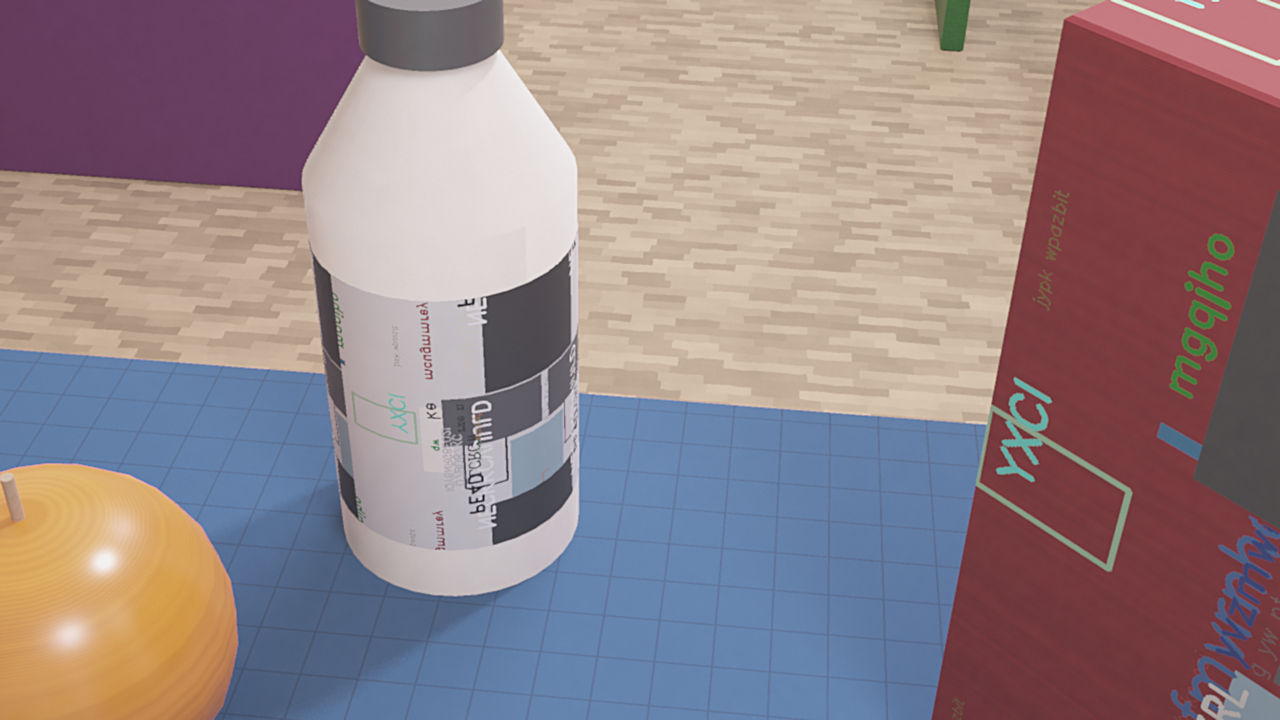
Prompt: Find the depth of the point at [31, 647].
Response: 29.3 cm

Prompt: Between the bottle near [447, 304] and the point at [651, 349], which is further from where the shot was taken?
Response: the point at [651, 349]

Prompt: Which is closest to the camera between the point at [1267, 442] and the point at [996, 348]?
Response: the point at [1267, 442]

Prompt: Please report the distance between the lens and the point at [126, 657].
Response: 30.0 cm

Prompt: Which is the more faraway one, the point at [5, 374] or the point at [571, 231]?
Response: the point at [5, 374]

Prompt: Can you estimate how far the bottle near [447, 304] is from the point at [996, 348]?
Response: 132.4 cm

